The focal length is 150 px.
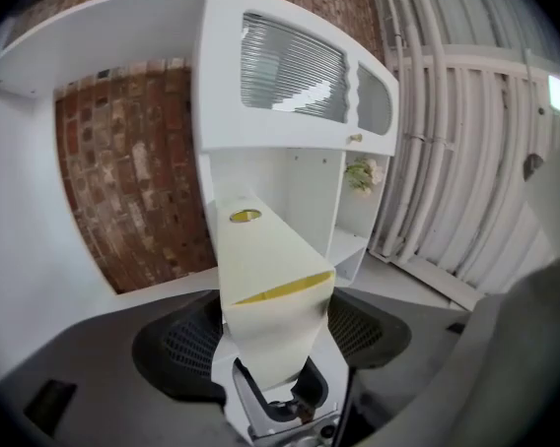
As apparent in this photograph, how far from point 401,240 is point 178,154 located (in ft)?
5.917

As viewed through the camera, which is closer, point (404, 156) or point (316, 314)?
point (316, 314)

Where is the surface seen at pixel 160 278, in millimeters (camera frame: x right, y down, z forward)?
(-510, 244, 524)

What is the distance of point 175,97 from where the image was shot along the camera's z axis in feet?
1.015

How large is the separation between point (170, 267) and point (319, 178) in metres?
0.671

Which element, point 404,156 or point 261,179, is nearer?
point 261,179

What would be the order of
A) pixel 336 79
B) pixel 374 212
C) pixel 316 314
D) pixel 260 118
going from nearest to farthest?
pixel 316 314 < pixel 260 118 < pixel 336 79 < pixel 374 212

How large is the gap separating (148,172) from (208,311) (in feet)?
1.728

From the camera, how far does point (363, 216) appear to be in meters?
0.669

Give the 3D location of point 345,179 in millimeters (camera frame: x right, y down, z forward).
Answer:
(326, -214, 688)

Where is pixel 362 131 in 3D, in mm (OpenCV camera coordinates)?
(219, -239, 324)

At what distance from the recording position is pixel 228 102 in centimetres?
16.2

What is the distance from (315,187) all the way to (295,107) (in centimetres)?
27.1

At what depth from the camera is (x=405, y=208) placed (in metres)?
0.959

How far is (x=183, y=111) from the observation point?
345 millimetres

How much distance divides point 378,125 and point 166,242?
84.5 cm

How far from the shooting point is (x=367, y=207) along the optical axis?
0.639m

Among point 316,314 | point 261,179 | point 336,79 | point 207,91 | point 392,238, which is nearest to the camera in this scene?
point 316,314

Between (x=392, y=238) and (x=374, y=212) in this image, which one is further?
(x=392, y=238)

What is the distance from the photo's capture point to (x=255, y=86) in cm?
17.1

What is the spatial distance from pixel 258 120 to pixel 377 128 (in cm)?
40.3

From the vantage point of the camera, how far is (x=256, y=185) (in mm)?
518

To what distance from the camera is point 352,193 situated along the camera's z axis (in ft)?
2.243
